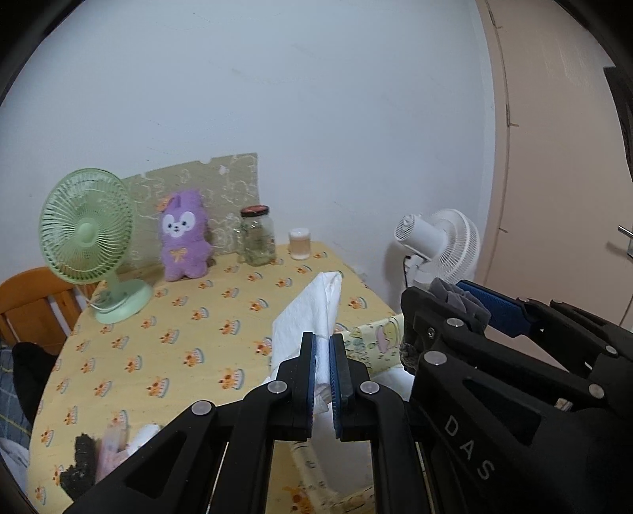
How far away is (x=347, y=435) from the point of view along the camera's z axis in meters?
0.066

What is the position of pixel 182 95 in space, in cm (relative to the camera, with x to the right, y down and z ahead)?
(-35.0, -46.1, 41.7)

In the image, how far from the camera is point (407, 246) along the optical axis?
2.284 feet

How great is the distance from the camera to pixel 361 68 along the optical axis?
1.737 feet

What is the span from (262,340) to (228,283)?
0.214 meters

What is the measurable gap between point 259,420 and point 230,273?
0.540 m

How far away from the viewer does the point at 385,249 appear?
864mm

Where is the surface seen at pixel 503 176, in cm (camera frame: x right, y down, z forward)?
(82.7, -45.2, 79.4)

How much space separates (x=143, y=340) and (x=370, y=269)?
29.41 inches

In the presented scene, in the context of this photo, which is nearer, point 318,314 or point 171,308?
point 318,314

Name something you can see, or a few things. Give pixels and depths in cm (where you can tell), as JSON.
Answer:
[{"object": "yellow tablecloth", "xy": [178, 336], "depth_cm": 36.3}, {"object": "purple plush toy", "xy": [184, 237], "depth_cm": 50.6}, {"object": "wooden chair", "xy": [32, 301]}, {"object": "green desk fan", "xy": [87, 233]}, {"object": "white cloth", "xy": [313, 312], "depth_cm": 14.0}, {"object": "white floor fan", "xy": [439, 245], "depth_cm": 68.1}]

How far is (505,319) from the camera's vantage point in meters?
0.098

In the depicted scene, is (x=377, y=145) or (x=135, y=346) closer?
(x=135, y=346)

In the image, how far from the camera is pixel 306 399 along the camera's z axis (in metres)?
0.076

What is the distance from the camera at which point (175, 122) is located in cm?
44.8

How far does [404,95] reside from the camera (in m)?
0.610

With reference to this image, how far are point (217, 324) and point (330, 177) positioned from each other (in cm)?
51.3

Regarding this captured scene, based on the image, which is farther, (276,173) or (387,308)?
(276,173)
